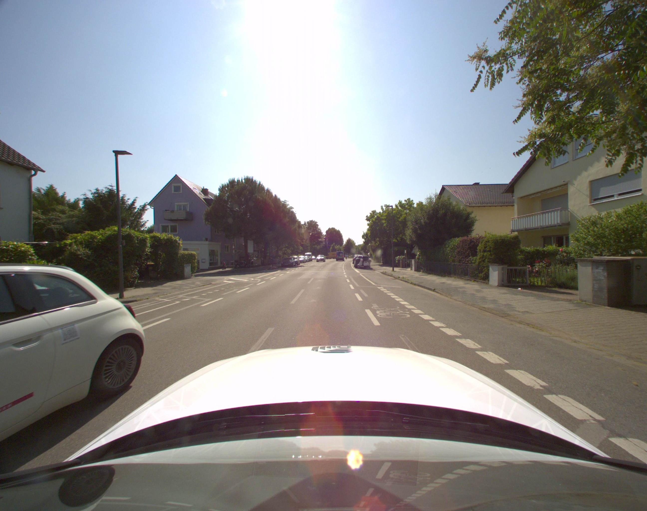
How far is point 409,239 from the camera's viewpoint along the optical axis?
21.4m

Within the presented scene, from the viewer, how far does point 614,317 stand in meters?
5.48

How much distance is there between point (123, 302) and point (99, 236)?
43.3 ft

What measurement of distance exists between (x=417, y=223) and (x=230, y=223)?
21431 millimetres

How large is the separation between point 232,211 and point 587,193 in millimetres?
31896

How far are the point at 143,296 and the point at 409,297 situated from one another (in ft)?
25.7

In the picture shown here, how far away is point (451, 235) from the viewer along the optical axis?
60.1 ft

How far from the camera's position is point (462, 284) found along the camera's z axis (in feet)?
37.4

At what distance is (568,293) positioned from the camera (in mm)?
8642

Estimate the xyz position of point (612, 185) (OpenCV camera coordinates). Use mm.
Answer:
(15229, -3610, 12950)

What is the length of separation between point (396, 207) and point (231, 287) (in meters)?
28.2

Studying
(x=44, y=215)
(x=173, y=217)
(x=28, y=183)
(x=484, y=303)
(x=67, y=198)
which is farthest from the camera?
(x=173, y=217)

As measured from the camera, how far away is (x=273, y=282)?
44.5 ft

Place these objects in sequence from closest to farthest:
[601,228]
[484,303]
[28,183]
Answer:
[484,303], [601,228], [28,183]

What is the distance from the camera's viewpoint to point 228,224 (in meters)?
29.4

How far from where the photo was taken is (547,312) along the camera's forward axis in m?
6.33

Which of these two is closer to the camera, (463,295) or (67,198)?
(463,295)

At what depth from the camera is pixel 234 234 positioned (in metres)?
30.8

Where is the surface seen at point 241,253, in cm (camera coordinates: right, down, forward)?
(-1587, -16, 4435)

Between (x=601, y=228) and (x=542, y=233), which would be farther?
(x=542, y=233)

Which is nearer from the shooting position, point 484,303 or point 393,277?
point 484,303

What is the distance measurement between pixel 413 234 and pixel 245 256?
24.6 meters

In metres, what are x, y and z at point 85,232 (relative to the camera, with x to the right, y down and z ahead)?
(-15.01, -1.31, 15.02)
